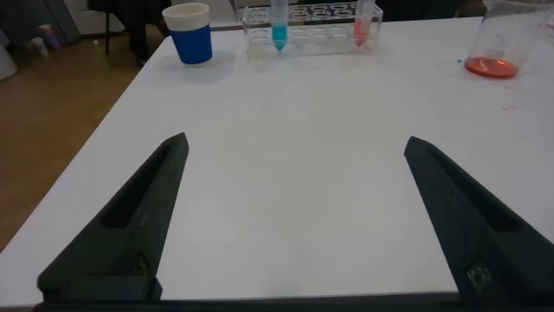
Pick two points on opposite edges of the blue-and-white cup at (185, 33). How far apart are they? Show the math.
Real span: about 6.6 cm
Endpoints: (170, 34), (210, 32)
Span in the image = sqrt((210 - 170)^2 + (34 - 32)^2) = 40 px
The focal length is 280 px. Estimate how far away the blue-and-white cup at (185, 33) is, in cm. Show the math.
Depth = focal length * real span / span in the image = 280 * 6.6 / 40 = 46.2 cm
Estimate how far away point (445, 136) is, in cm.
33.5
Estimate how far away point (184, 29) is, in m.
0.452
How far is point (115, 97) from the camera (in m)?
1.871
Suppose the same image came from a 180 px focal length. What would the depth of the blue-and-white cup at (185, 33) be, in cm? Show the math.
Depth = focal length * real span / span in the image = 180 * 6.6 / 40 = 29.7 cm
